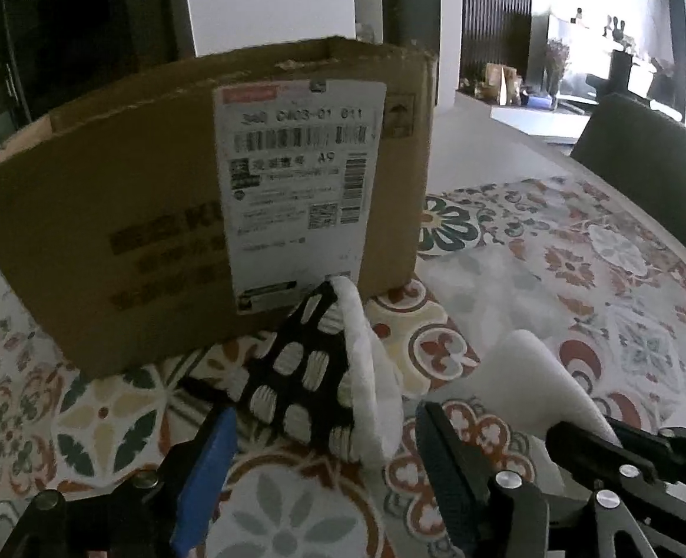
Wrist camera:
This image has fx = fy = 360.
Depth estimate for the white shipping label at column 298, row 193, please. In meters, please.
0.168 m or so.

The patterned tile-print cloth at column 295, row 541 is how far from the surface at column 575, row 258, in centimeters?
Somewhere around 30.6 cm.

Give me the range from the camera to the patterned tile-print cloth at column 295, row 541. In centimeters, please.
Roughly 12.9 cm from the viewpoint.

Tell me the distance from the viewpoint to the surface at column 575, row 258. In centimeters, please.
Its depth is about 27.8 cm.

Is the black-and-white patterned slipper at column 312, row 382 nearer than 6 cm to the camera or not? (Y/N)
N

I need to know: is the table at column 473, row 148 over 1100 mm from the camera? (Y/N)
N

